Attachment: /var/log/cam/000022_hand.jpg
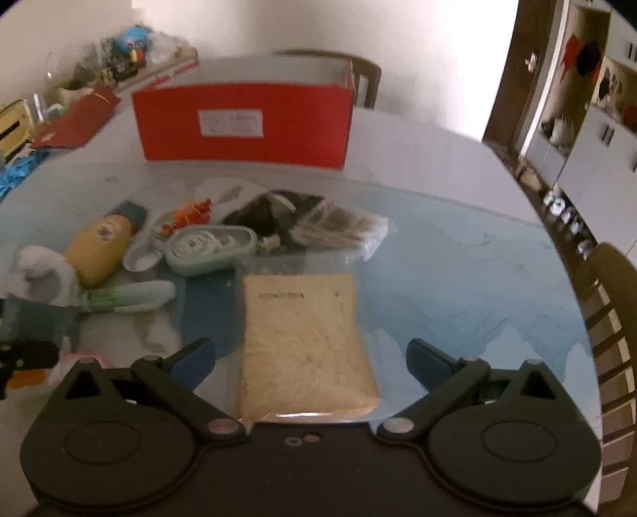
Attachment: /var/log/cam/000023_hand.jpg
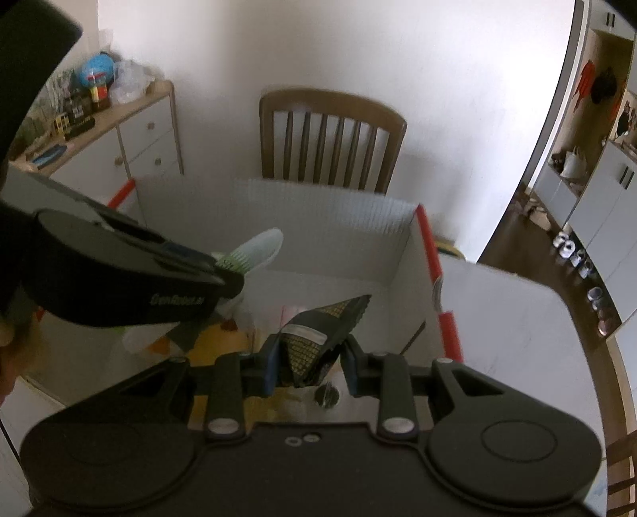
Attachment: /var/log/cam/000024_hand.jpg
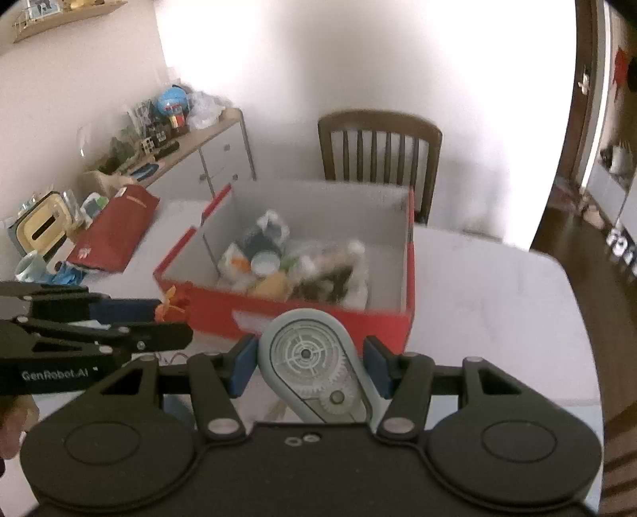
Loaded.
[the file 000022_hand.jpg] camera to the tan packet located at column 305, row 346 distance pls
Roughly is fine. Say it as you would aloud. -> Seventeen centimetres
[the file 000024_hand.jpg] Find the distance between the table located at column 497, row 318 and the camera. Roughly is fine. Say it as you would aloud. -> Thirty-four centimetres
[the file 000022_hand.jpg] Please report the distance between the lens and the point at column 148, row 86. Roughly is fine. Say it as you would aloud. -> Thirty centimetres
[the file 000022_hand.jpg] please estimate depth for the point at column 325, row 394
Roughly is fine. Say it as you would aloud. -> Fifteen centimetres
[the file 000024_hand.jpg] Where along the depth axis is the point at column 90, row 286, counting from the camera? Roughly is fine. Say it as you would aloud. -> Forty-seven centimetres
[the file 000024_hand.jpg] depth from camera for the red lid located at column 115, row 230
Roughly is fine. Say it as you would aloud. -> Fifty-three centimetres
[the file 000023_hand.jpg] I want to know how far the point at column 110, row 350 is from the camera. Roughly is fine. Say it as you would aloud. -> Twenty-three centimetres
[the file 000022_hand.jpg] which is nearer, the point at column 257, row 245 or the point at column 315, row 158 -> The point at column 257, row 245
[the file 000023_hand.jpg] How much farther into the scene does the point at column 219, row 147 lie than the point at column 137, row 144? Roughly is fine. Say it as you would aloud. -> Twenty-six centimetres
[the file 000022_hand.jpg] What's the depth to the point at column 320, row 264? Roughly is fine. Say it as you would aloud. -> Twenty-five centimetres
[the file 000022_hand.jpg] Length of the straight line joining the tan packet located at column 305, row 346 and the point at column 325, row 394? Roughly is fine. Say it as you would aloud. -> Three centimetres
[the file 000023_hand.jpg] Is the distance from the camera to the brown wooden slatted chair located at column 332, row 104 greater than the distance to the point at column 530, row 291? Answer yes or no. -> Yes
